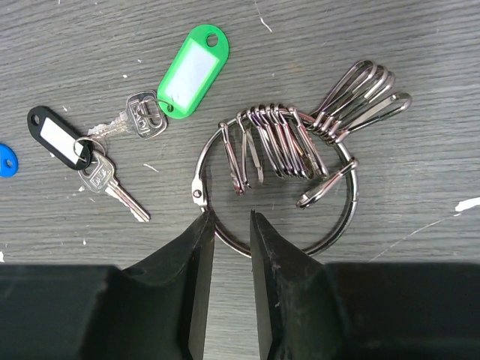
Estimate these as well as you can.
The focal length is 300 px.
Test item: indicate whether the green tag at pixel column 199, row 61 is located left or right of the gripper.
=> left
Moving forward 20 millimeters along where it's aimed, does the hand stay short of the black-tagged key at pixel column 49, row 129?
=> yes
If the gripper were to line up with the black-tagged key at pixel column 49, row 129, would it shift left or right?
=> left
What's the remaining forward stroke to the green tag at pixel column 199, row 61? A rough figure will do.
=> approximately 5 centimeters
